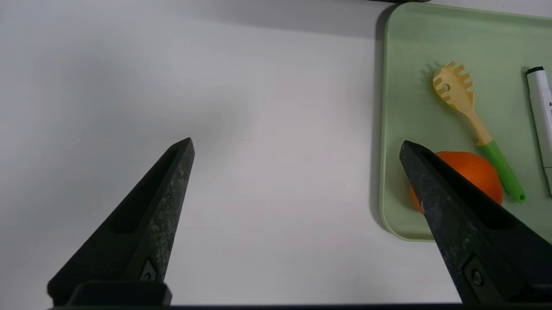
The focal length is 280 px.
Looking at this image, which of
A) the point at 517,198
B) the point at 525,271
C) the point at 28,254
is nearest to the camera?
the point at 525,271

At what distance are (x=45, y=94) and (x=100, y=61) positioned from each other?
0.066m

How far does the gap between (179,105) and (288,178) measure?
14.1 centimetres

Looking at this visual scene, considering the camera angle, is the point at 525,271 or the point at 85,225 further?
the point at 85,225

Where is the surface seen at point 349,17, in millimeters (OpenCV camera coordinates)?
(87, -164, 323)

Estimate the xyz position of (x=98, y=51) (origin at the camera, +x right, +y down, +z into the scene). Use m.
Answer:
(-0.192, -0.115, 0.298)

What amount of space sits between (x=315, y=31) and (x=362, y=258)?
0.847ft

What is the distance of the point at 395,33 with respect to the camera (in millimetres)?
323

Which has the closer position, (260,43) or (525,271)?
(525,271)

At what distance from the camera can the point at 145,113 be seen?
29.5 centimetres

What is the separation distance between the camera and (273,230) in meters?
0.291

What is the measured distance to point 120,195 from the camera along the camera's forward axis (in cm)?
28.5

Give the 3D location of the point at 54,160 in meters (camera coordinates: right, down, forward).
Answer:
(-0.228, 0.004, 0.283)

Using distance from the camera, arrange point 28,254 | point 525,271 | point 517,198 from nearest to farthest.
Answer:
point 525,271 → point 28,254 → point 517,198

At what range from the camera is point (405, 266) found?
29.7 cm

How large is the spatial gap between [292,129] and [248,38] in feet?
0.378

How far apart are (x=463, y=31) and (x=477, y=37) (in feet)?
0.058

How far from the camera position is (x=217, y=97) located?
302mm

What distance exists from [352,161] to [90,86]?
0.961 feet

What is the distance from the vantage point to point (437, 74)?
310 mm

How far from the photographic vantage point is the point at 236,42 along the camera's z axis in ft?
1.018

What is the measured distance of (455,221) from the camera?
8.6 cm

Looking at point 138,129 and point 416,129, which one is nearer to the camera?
point 138,129
